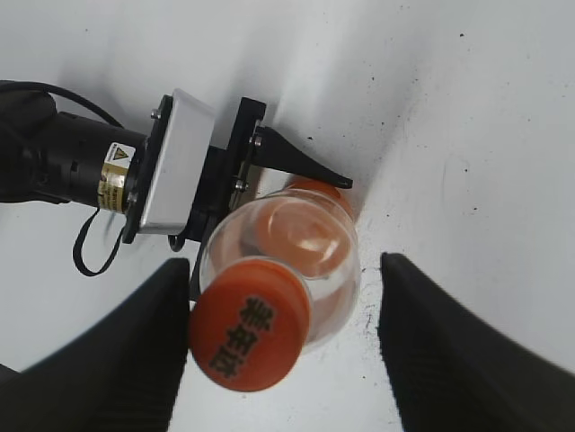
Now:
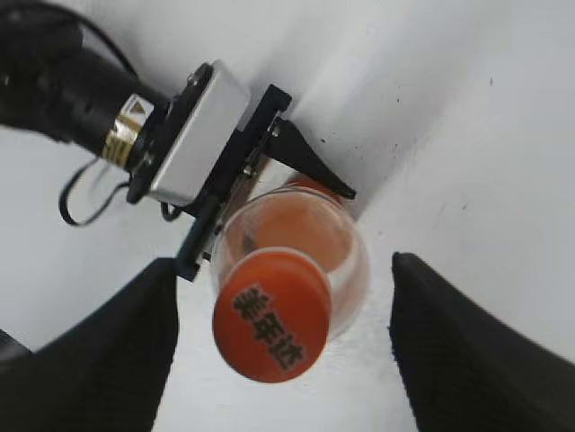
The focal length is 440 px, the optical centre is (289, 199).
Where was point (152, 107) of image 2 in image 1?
[133, 149]
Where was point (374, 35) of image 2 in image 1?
[333, 22]
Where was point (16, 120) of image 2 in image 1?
[12, 193]
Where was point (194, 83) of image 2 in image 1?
[158, 116]
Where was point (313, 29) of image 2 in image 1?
[272, 32]
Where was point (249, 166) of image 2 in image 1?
[240, 181]
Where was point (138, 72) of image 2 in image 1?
[121, 122]
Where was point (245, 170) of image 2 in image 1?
[237, 185]
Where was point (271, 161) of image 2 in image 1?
[265, 170]
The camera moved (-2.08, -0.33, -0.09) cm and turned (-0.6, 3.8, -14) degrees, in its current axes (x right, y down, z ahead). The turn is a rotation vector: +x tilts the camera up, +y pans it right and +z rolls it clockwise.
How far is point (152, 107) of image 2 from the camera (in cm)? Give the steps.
In image 1: (133, 149)
Lens distortion: small
Without the rotation = (133, 149) rotated by (0.6, -3.8, 14) degrees = (117, 102)
Parallax in x = 117 - 152 = -35 px
Pixels from centre = 117 - 289 = -172 px
Depth = (focal length * move right - pixels from centre * move ahead) / parallax = (440 * (-2.08) - (-172) * (-0.09)) / (-35) = (-915.2 - 15.48) / (-35) = -930.68 / (-35) = 26.6 cm
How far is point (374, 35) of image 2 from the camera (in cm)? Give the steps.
In image 1: (333, 22)
Lens distortion: small
Without the rotation = (333, 22) rotated by (0.6, -3.8, 14) degrees = (346, 30)
Parallax in x = 346 - 374 = -28 px
Pixels from centre = 346 - 289 = 57 px
Depth = (focal length * move right - pixels from centre * move ahead) / parallax = (440 * (-2.08) - 57 * (-0.09)) / (-28) = (-915.2 - (-5.13)) / (-28) = -910.07 / (-28) = 32.5 cm
